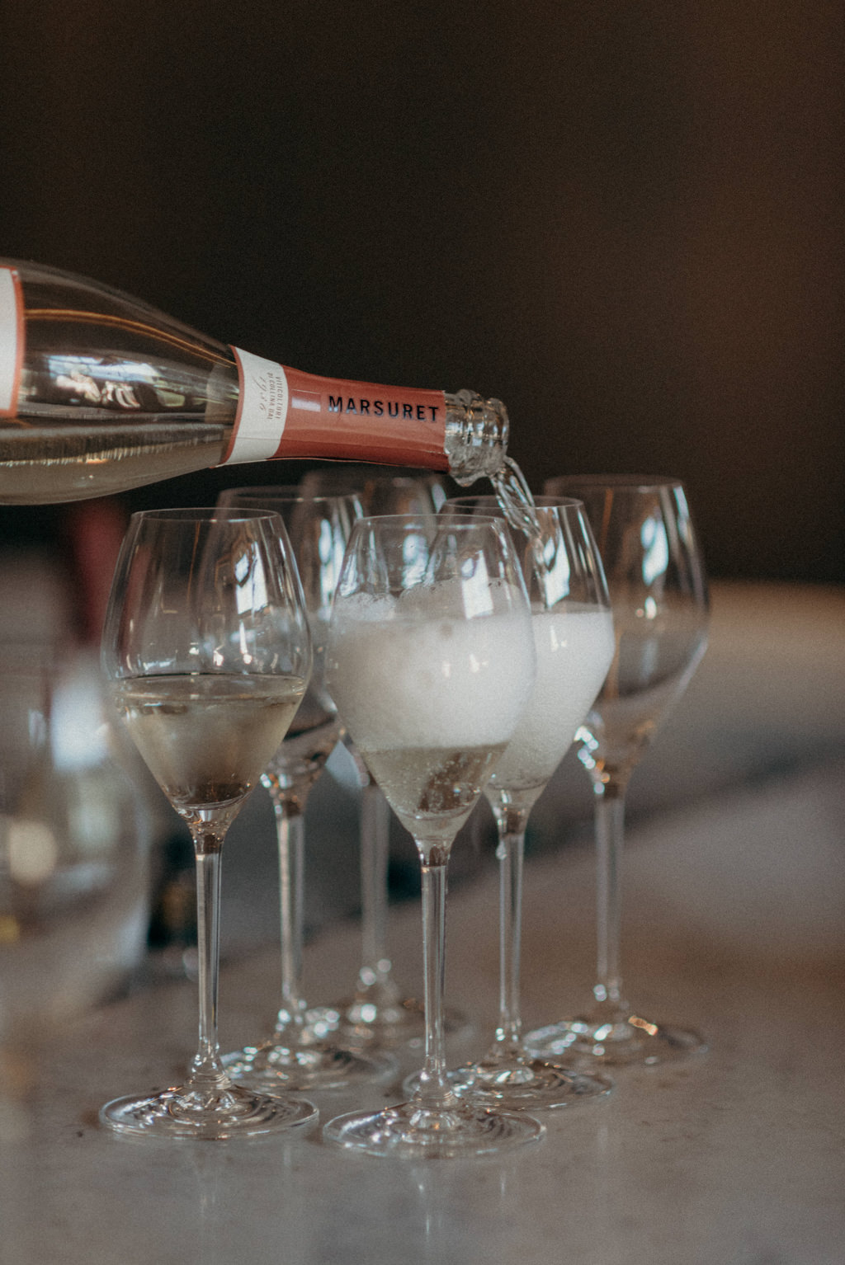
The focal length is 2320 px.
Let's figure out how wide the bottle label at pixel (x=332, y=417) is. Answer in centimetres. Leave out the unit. 2.8
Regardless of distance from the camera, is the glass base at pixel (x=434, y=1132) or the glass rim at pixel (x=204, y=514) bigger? glass base
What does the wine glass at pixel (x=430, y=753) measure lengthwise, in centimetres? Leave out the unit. 21.3
